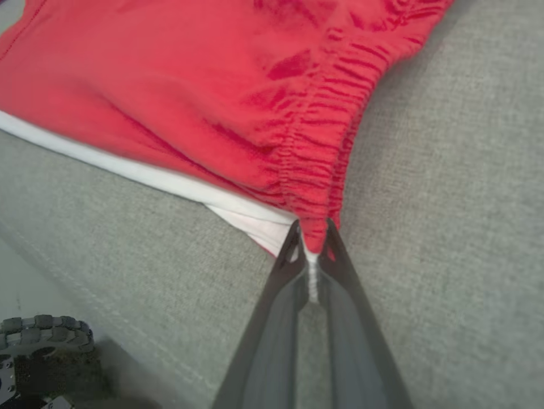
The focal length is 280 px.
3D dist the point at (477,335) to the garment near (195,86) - 15 centimeters.
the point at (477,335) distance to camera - 8 centimeters.
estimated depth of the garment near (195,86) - 14 centimeters.
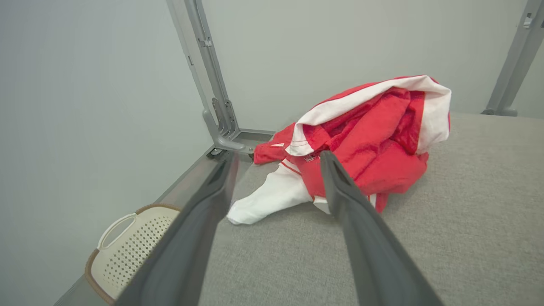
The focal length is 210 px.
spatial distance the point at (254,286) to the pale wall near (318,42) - 70 centimeters.
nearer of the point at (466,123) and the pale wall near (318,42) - The point at (466,123).
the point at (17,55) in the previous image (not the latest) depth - 23 centimeters.
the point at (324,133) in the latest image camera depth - 24 centimeters.
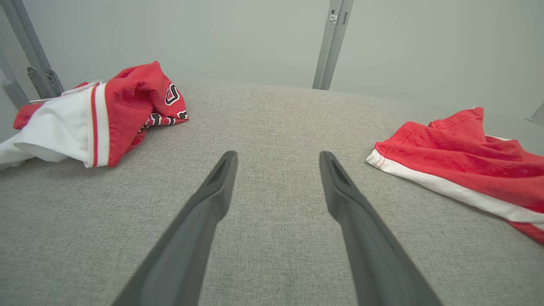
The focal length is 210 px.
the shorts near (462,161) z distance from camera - 24 centimeters.
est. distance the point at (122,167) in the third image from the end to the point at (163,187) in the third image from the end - 4 centimeters.
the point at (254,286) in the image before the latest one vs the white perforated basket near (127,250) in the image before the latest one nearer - The point at (254,286) in the image before the latest one.
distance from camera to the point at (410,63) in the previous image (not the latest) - 62 centimeters.
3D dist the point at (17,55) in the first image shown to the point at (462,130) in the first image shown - 32 centimeters.
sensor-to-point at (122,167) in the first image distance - 16 centimeters.
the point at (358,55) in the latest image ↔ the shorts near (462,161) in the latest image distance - 59 centimeters.
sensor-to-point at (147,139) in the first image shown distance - 15 centimeters.
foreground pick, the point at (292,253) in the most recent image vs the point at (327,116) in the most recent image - The point at (292,253) in the most recent image.
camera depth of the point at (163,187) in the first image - 14 centimeters.
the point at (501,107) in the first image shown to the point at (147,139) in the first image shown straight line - 16 centimeters.
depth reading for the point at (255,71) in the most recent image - 74 centimeters.
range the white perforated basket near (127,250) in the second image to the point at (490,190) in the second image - 76 centimeters.
